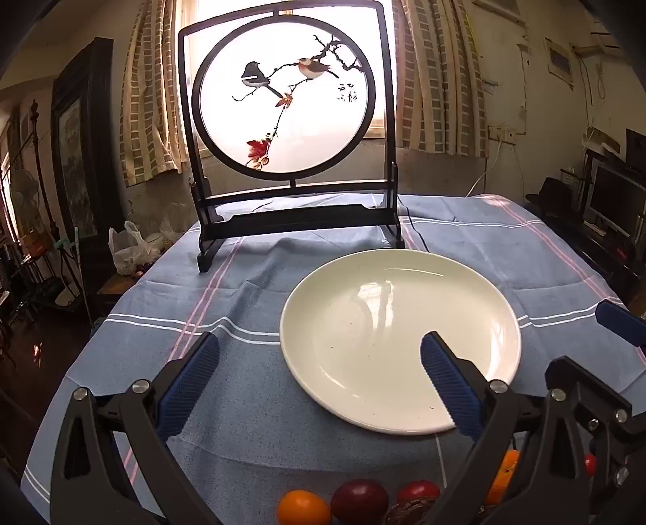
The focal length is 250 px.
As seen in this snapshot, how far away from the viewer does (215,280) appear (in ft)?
1.20

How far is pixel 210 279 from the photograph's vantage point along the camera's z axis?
366 mm

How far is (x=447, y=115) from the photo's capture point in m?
0.74

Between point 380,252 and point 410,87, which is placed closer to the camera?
point 380,252

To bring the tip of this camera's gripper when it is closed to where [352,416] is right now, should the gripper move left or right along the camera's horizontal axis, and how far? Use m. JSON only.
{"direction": "right", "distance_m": 0.024}

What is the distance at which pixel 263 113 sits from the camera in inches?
13.19

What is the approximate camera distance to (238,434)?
165 mm

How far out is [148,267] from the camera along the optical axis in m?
0.95

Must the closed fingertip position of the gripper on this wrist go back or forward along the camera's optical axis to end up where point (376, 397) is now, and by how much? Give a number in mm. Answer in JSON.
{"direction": "forward", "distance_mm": 57}

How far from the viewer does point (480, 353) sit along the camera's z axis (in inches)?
8.07

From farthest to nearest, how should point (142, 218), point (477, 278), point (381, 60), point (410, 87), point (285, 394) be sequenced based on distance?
point (142, 218), point (410, 87), point (381, 60), point (477, 278), point (285, 394)

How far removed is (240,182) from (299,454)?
1146 mm

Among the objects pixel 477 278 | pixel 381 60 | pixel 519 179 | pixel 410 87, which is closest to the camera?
pixel 477 278

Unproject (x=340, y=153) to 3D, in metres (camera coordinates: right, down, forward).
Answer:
(0.035, -0.187, 0.382)

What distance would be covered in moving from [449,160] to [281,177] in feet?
3.09

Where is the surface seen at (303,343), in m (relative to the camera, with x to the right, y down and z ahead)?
(-0.016, 0.077, 0.236)

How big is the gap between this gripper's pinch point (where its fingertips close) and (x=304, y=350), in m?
0.11

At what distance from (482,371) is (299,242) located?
0.36m

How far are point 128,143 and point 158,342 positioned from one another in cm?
99.6

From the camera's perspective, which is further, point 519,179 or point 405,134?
point 519,179

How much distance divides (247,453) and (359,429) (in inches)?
3.72

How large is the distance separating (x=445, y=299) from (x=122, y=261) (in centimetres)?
122.7

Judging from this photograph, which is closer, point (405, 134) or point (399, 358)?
point (399, 358)

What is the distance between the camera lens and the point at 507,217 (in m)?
0.49

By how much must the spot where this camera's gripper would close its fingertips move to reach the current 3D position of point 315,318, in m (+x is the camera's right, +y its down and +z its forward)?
(-0.004, 0.024, 0.142)

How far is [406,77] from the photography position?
70.9 cm

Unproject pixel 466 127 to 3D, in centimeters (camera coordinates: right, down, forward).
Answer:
(58.9, -55.5, 75.1)
